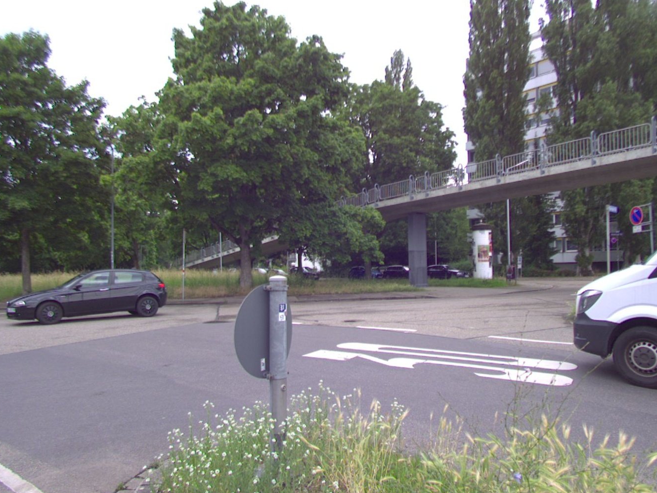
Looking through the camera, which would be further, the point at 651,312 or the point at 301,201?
the point at 301,201

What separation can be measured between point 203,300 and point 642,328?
67.7 ft

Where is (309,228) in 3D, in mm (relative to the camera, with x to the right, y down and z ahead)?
(-917, -831, 23681)

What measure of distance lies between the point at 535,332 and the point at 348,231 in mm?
14706

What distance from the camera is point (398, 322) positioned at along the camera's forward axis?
1230 centimetres

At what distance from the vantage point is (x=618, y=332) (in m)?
5.83

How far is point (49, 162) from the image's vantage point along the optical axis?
2227cm

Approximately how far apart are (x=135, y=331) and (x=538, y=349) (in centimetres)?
862

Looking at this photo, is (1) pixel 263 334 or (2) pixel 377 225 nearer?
(1) pixel 263 334

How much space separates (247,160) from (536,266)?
127 ft

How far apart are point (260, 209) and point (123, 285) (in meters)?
9.33

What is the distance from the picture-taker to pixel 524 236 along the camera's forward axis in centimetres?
4712

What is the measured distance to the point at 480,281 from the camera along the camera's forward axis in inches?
1265

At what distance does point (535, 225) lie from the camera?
51.9 metres

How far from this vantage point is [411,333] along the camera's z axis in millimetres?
10110

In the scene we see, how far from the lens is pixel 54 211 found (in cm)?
2352

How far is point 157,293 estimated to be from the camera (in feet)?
48.7

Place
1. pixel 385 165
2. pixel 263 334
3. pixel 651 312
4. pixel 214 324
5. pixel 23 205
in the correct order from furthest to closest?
1. pixel 385 165
2. pixel 23 205
3. pixel 214 324
4. pixel 263 334
5. pixel 651 312

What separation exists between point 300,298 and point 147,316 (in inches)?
381

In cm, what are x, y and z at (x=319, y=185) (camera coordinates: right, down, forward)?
(-38, -262, 2193)

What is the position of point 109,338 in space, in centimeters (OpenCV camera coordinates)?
(-454, 187, 1026)

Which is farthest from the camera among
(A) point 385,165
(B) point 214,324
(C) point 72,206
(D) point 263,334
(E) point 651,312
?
(A) point 385,165

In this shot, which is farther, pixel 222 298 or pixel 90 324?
pixel 222 298
